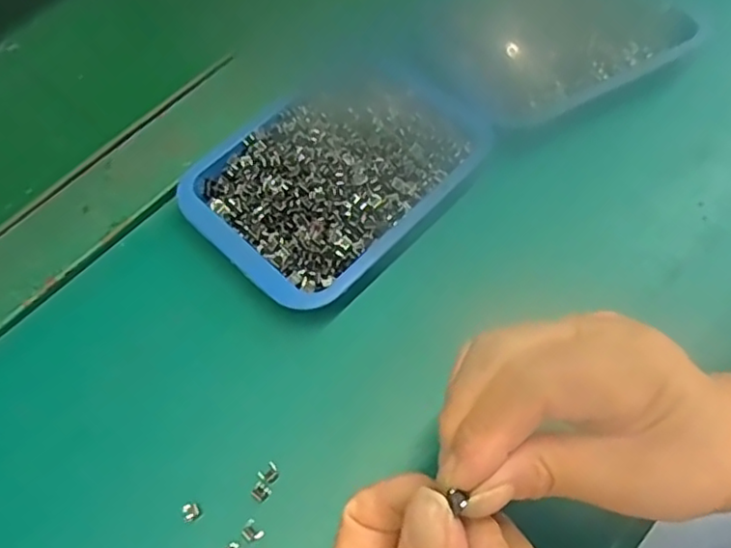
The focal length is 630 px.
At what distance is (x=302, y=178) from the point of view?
33.7cm

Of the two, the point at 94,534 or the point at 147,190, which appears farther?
the point at 147,190

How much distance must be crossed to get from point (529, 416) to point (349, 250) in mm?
161

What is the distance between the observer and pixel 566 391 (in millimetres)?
186

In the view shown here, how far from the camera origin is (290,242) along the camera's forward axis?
329mm

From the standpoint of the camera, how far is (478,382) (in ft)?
0.651

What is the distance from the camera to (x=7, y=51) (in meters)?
0.434

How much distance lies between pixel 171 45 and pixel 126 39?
3.2cm

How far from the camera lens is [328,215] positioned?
1.078 ft

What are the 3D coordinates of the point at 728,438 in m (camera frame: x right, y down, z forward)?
(0.116, 0.053, 0.201)

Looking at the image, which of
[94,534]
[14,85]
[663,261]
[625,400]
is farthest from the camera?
[14,85]

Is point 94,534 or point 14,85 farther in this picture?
point 14,85

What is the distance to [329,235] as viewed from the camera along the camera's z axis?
32.7 cm

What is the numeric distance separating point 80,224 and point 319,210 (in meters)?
0.143

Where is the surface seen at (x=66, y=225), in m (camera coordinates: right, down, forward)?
(-0.171, -0.028, 0.361)

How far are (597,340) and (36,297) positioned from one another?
29.2cm

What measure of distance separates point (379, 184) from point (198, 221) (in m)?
0.100

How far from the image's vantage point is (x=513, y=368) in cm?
19.1

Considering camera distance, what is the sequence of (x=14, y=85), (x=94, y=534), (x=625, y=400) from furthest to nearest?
1. (x=14, y=85)
2. (x=94, y=534)
3. (x=625, y=400)

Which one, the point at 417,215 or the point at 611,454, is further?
the point at 417,215

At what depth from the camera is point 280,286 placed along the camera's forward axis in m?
0.321

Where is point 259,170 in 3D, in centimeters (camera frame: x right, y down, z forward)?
(-5.9, -5.8, 35.0)

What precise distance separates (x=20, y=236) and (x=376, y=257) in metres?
0.205
